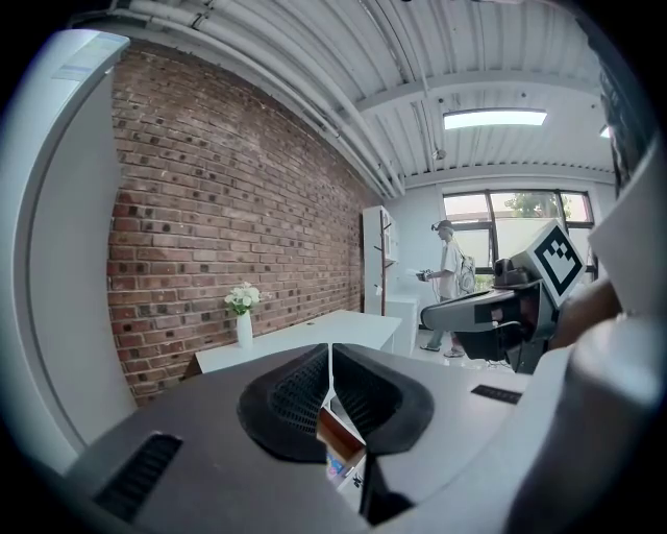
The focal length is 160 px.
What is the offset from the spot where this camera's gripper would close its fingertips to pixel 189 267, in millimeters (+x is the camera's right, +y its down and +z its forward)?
(-657, -54, 467)

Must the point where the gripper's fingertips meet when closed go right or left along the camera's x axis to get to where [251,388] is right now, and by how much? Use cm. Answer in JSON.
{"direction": "left", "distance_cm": 4.4}

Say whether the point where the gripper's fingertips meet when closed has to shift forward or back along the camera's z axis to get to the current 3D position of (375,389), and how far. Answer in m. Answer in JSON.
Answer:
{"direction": "back", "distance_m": 0.043}

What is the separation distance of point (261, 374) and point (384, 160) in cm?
235.5

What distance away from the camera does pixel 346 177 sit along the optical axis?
70.61 inches

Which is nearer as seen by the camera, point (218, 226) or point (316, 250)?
point (218, 226)

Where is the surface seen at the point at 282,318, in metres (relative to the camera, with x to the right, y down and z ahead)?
(-0.328, 0.347, 1.018)

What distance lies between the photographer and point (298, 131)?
1132 mm

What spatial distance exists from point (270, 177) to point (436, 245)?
112.58 inches

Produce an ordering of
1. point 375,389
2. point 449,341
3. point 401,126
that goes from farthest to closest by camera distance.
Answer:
1. point 449,341
2. point 401,126
3. point 375,389

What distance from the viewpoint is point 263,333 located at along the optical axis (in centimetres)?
88.4

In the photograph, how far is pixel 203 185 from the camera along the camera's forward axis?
1.992 ft

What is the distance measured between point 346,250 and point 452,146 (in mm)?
2421

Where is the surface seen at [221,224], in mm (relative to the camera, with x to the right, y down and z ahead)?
(-564, -221, 701)

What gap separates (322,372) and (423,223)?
3.265 metres

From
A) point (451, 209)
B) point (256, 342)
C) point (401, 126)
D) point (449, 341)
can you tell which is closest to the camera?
point (256, 342)

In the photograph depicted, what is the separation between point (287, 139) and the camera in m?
1.033

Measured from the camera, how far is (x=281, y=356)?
0.090 m

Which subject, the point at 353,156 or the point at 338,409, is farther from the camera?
the point at 353,156

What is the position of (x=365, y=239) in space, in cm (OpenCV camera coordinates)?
(43.3, -36.1, 196.8)

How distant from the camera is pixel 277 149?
968mm

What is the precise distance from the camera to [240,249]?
790 mm

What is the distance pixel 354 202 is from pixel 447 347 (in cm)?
246.8

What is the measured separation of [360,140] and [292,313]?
6.168 feet

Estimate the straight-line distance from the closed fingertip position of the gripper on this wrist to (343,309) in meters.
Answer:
1.612

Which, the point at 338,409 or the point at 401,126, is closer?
the point at 338,409

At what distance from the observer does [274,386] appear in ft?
0.195
